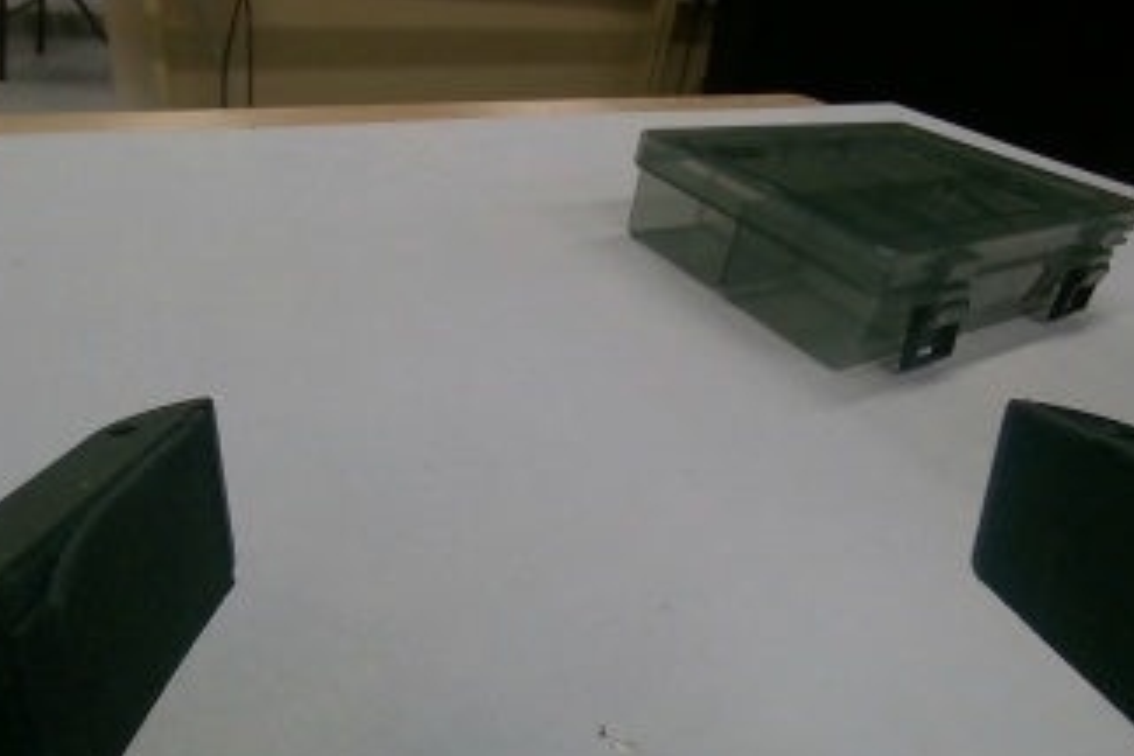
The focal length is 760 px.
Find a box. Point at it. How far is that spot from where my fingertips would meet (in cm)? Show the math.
Where the fingertips would meet: at (590, 456), depth ≈ 11.2 cm
Box: at (873, 232), depth ≈ 26.5 cm
Ahead = object depth - fingertip depth = 26.5 - 11.2 = 15.3 cm
Right of the fingertips ≈ 11.4 cm
Down from the fingertips ≈ -6.9 cm
Straight-line distance = √(ahead² + right² + down²) = √(15.3² + 11.4² + (-6.9)²) = 20.3 cm
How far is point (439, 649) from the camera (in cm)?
15.5
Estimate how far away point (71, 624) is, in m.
0.060
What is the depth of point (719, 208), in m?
0.300
